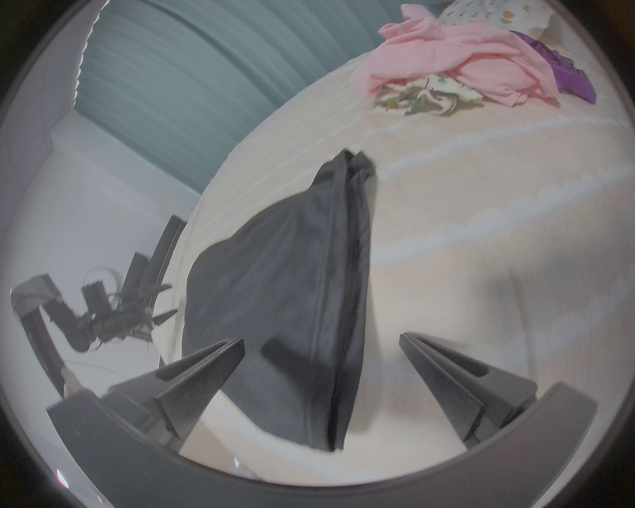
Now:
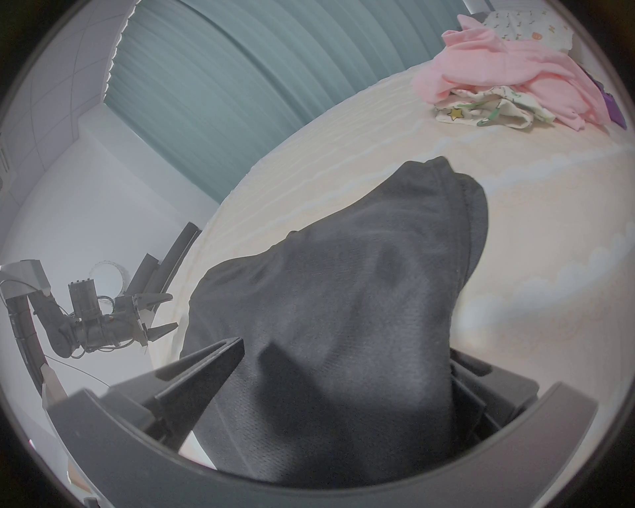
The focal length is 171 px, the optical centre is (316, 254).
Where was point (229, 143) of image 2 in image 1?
[205, 132]
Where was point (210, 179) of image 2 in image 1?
[189, 170]
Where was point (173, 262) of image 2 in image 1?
[162, 255]
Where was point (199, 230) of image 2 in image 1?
[184, 222]
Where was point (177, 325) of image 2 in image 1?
[176, 310]
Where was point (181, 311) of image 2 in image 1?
[179, 296]
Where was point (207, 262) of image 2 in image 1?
[196, 250]
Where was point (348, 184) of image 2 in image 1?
[299, 175]
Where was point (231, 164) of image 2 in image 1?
[209, 153]
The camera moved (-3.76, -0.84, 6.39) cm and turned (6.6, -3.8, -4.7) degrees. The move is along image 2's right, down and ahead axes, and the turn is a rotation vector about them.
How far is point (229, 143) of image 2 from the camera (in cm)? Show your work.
Same point in image 1: (205, 132)
Lens distortion: too large to triangulate
Estimated depth ≈ 145.7 cm
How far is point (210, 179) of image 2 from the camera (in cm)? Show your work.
Same point in image 1: (189, 170)
Lens distortion: too large to triangulate
Estimated depth ≈ 187.9 cm
